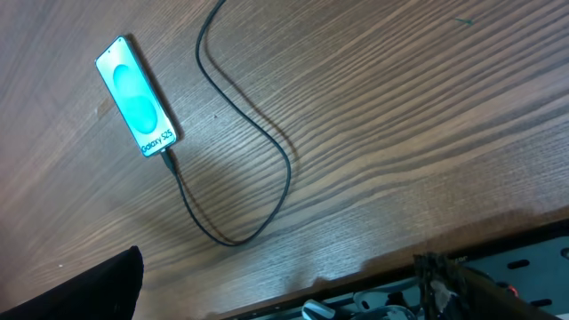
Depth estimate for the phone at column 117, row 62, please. 0.37 m
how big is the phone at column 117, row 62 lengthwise 0.15 m
